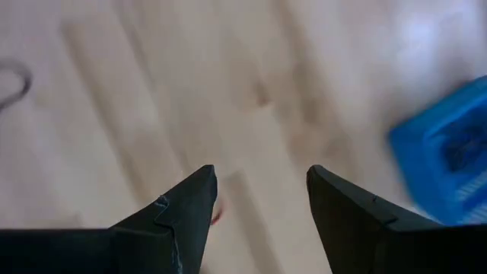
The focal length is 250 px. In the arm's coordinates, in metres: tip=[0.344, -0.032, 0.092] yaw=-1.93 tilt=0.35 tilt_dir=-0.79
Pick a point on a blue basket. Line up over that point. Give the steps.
Blue basket: pixel (424, 154)
Spot straight below the gripper: (236, 151)
Gap right in the picture ≈ 0.144 m
Gap up in the picture ≈ 0.000 m
Picture right, in the arm's axes = (cos(yaw), sin(yaw)) = (cos(-1.93), sin(-1.93)) = (-0.352, -0.936)
Picture up, in the arm's axes = (-sin(yaw), cos(yaw)) = (0.936, -0.352)
Move = gap right × picture right + gap up × picture up = 0.144 × (-0.352, -0.936) + 0.000 × (0.936, -0.352) = (-0.051, -0.135) m
New position = tip + move = (0.344, -0.032) + (-0.051, -0.135) = (0.293, -0.167) m
Length of the move = √((-0.051)² + (-0.135)²) = 0.144 m
Lined up to begin with (within 0.02 m)? 0.144 ≥ 0.02, so no
